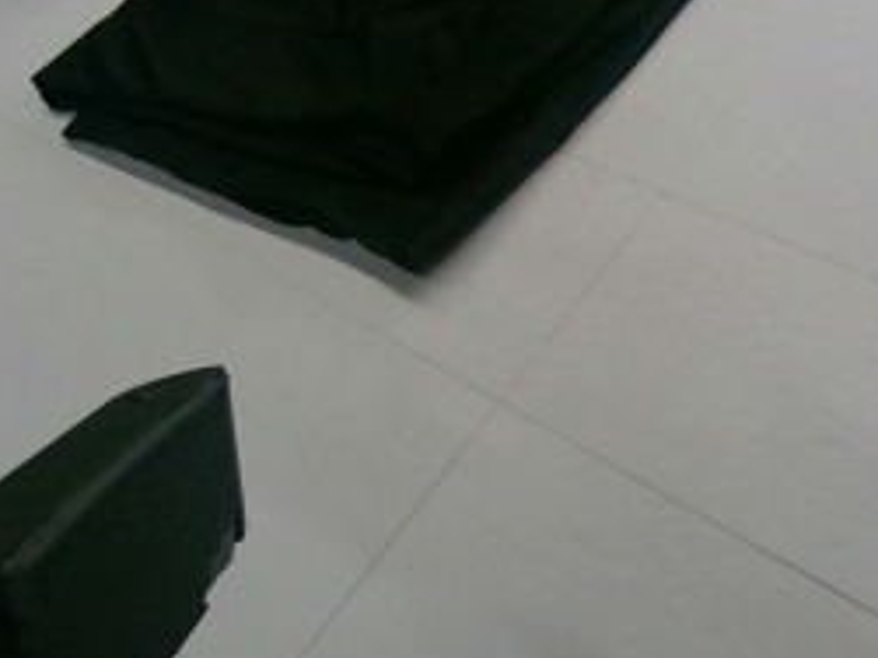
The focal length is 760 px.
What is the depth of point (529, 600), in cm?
18.1
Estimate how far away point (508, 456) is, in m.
0.20
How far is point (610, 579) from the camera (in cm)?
18.3
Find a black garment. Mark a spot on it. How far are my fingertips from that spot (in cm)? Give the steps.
Where the fingertips would meet: pixel (597, 390), depth ≈ 11.2 cm
Black garment: pixel (351, 71), depth ≈ 28.0 cm
Ahead = object depth - fingertip depth = 28.0 - 11.2 = 16.8 cm
Right of the fingertips ≈ -7.7 cm
Down from the fingertips ≈ -10.7 cm
Straight-line distance = √(ahead² + right² + down²) = √(16.8² + (-7.7)² + (-10.7)²) = 21.4 cm
